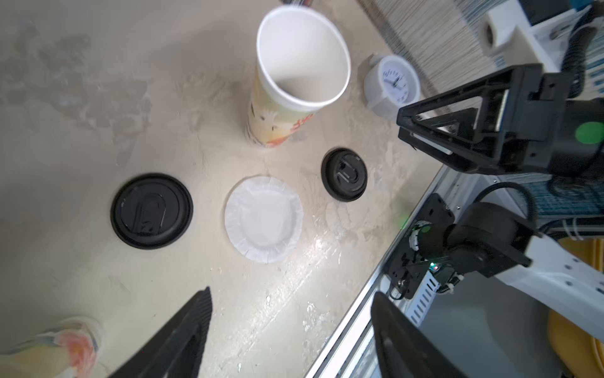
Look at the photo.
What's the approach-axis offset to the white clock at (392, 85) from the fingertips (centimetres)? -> 38.8 centimetres
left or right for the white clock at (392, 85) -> right
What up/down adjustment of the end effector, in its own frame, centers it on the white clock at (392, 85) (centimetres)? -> up: 6.1 centimetres
